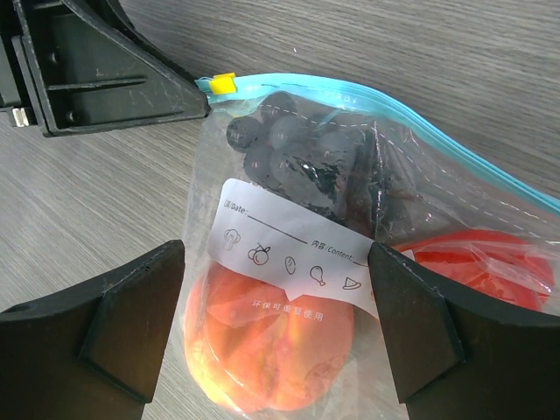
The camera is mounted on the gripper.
Which way is the teal zip strip, left or right of the gripper jaws?
A. right
B. left

A.

So is the yellow zip slider closer to the fingertips, or the white printed label near x=267, y=238?
A. the white printed label
B. the yellow zip slider

A.

The teal zip strip: how far in front of the fingers, along the direction the hand points?
A. 0.04 m
B. 0.06 m
C. 0.02 m

B.

